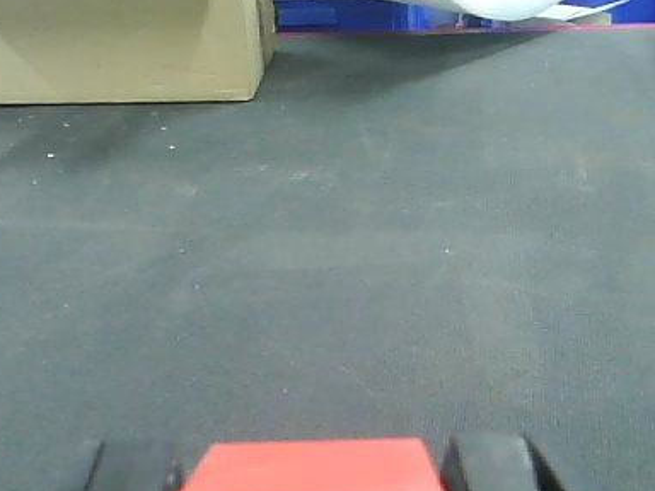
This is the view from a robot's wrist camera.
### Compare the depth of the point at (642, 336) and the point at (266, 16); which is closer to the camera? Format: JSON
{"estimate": "point at (642, 336)"}

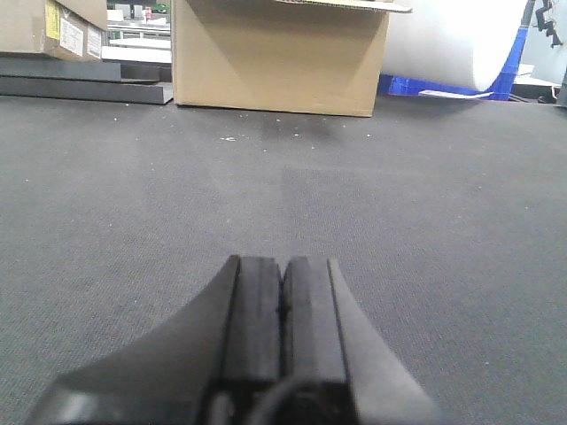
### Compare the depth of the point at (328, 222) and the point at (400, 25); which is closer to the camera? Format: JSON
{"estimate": "point at (328, 222)"}

